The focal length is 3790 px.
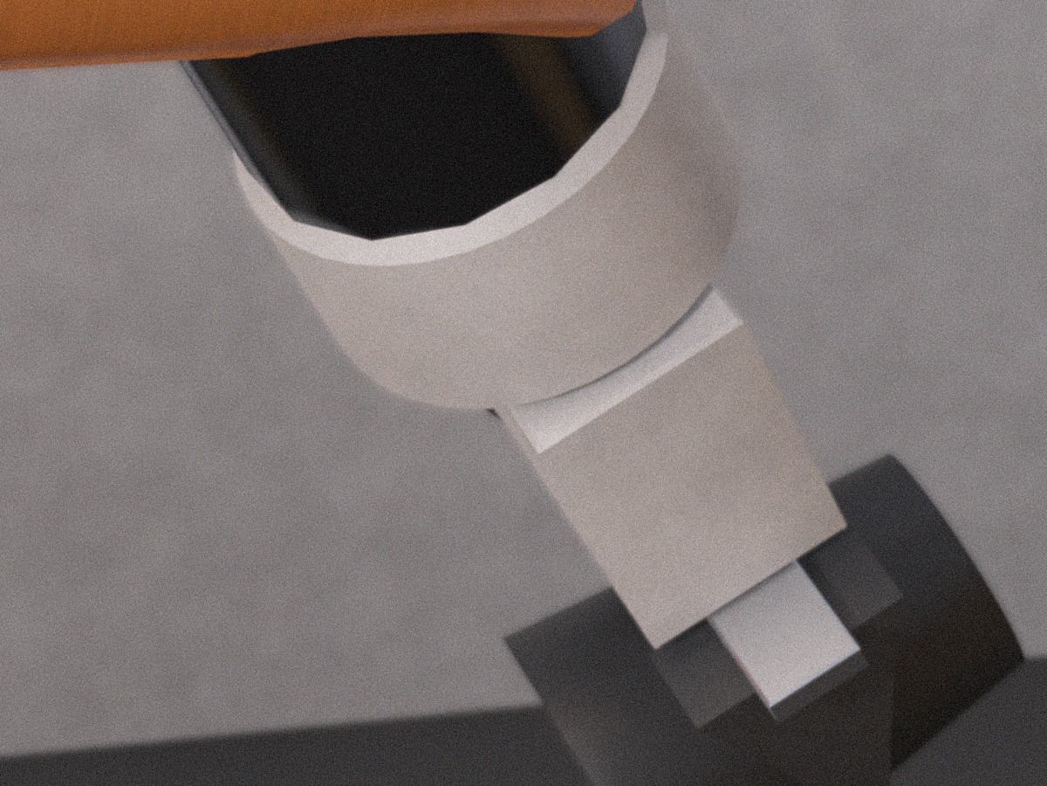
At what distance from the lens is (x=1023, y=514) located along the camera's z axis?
3.485m

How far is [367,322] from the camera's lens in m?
0.578

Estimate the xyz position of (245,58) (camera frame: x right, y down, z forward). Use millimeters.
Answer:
(-39, -47, 532)

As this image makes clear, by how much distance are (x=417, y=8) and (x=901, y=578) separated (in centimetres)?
20.5

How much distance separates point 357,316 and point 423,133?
0.152 ft

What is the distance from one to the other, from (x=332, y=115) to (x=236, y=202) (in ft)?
8.691

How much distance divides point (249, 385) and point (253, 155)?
105.78 inches

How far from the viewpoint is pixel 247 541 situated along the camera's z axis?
3286 millimetres

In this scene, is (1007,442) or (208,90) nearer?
(208,90)

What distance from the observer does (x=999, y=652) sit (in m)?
0.691

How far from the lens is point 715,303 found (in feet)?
1.927

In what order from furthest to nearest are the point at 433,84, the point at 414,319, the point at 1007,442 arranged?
the point at 1007,442 → the point at 414,319 → the point at 433,84

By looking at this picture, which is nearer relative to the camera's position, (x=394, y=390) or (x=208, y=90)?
(x=208, y=90)

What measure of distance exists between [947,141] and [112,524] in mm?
802

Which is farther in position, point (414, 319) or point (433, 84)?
point (414, 319)

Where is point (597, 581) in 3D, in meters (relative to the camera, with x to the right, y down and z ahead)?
(0.066, 0.168, 3.391)

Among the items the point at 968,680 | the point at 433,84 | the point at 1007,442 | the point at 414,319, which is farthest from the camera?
the point at 1007,442

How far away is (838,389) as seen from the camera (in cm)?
339.0

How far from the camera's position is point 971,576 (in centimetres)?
68.4

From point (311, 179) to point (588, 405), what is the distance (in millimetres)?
61

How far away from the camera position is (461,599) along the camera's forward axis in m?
3.361

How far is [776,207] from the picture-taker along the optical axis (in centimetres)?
331.1

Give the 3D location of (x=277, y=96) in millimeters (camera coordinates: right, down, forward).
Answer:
(-35, -42, 537)
